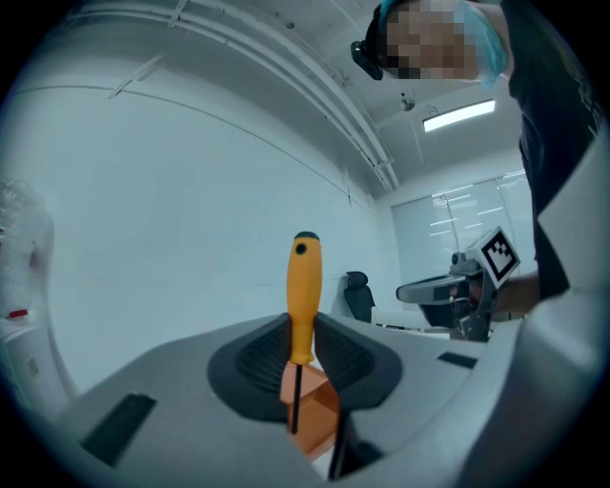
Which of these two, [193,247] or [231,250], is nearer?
[193,247]

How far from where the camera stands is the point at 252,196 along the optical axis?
2.773 feet

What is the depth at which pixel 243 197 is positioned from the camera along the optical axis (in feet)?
2.638

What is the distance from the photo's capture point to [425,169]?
2.218 metres

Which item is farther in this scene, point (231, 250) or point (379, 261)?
point (379, 261)

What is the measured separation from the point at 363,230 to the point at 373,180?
1.817 meters

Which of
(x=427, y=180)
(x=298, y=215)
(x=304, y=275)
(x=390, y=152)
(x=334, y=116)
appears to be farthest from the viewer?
(x=390, y=152)

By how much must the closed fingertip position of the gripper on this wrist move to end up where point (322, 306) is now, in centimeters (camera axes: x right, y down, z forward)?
(15.2, 46.8, 101.7)

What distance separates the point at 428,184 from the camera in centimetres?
218.0

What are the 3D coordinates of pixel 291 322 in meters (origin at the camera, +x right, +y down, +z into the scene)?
(-0.009, 0.061, 0.103)

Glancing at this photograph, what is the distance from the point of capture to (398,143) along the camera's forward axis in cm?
241.3

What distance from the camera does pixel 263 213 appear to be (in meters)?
0.889

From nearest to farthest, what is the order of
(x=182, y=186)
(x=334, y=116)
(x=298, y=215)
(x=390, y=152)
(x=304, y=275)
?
(x=304, y=275)
(x=182, y=186)
(x=298, y=215)
(x=334, y=116)
(x=390, y=152)

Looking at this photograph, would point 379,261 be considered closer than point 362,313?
No

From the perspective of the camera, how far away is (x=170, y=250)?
496 mm

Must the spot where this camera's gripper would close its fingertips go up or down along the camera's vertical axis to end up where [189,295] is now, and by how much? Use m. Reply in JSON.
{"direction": "down", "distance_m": 0.181}

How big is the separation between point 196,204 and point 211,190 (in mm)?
115

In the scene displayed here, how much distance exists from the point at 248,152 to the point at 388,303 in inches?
123.99

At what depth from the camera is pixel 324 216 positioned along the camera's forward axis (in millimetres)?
1375

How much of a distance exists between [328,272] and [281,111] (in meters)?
1.768

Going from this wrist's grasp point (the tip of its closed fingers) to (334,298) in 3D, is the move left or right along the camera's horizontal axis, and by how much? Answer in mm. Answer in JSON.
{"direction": "right", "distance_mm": 273}

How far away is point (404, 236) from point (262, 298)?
2792 mm

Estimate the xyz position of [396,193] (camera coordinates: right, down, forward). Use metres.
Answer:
(1.975, -1.062, 2.661)

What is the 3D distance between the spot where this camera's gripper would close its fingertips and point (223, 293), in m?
0.689

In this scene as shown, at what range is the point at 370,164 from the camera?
6.601ft

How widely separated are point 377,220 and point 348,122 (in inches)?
79.38

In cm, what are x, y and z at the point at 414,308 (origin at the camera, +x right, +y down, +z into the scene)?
(198.2, 116.1, 206.6)
